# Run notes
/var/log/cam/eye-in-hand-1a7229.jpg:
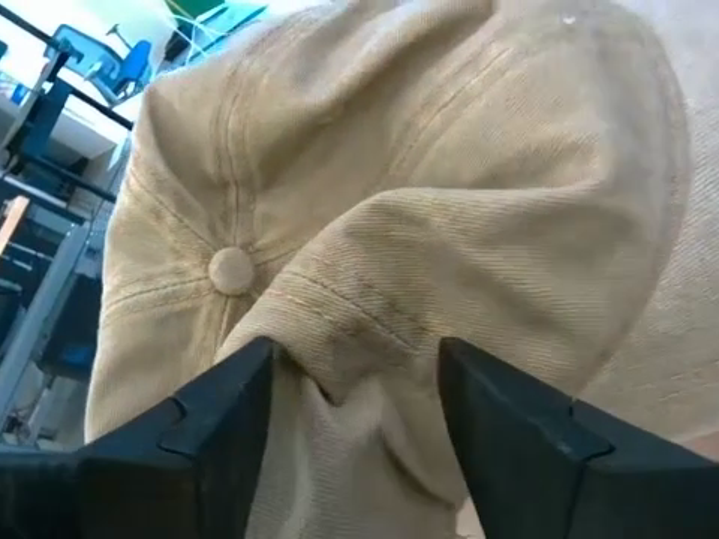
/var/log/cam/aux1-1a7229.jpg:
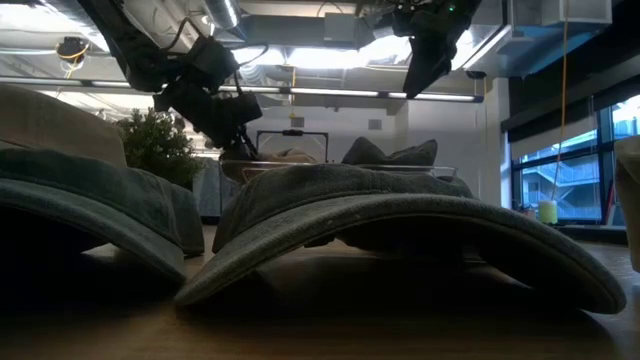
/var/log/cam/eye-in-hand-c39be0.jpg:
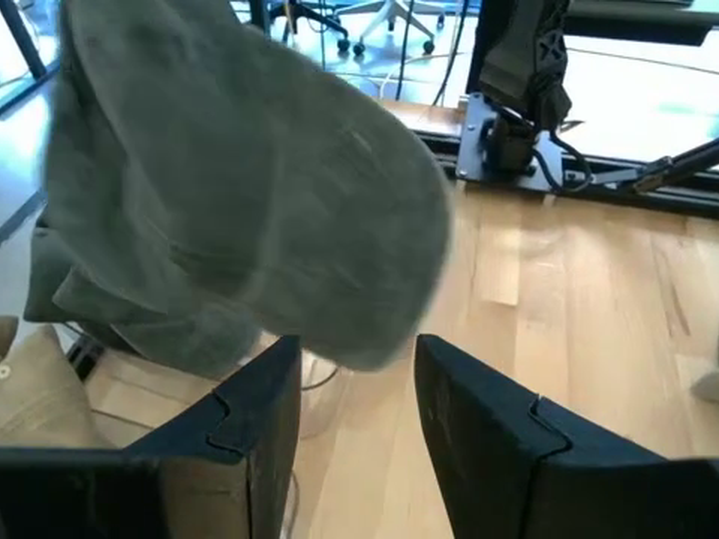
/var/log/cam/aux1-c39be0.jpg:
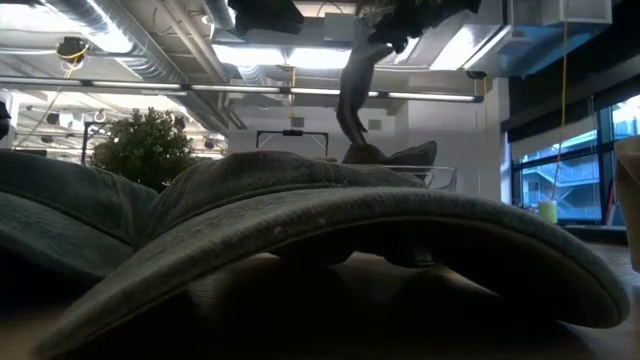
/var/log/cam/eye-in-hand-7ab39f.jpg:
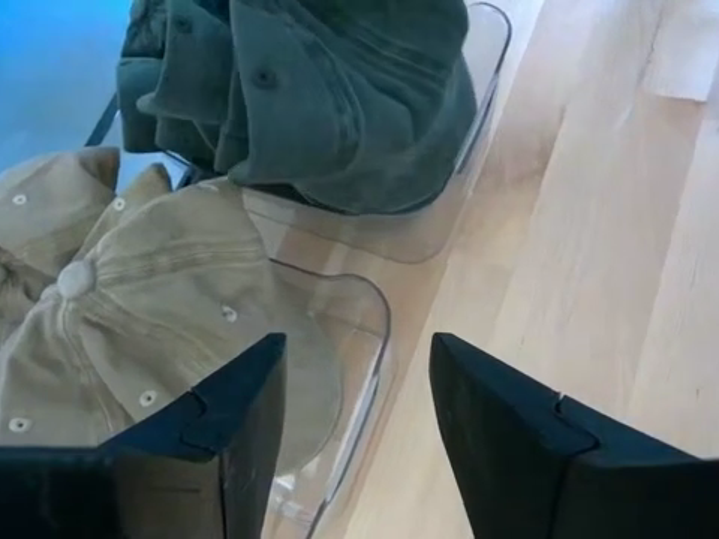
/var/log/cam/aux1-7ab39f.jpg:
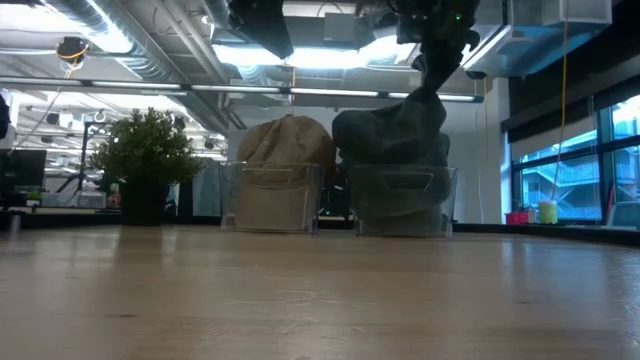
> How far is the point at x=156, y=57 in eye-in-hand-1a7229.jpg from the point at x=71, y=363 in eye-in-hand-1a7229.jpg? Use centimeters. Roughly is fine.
That's roughly 332 cm.
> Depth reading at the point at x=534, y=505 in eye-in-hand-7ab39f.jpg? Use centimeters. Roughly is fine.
I'd estimate 6 cm.
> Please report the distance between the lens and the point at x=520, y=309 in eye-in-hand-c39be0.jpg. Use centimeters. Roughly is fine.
51 cm or so.
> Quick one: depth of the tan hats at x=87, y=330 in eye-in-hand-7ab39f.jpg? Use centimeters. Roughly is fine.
It's about 20 cm away.
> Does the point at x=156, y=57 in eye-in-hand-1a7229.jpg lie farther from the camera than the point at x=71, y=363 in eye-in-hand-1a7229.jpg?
Yes.
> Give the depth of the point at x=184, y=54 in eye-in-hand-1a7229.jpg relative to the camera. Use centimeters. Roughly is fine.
Close to 431 cm.
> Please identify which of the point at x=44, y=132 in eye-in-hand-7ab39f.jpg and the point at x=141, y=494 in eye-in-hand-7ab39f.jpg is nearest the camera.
The point at x=141, y=494 in eye-in-hand-7ab39f.jpg is closer to the camera.
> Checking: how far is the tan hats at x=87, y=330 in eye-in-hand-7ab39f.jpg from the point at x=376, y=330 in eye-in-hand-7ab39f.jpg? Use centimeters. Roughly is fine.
Around 23 cm, point to point.
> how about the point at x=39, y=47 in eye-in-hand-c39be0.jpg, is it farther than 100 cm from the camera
Yes.
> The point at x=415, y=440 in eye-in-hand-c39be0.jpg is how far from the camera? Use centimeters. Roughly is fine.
Roughly 41 cm from the viewpoint.
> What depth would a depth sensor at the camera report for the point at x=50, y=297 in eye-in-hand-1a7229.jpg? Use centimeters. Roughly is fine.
Maybe 232 cm.
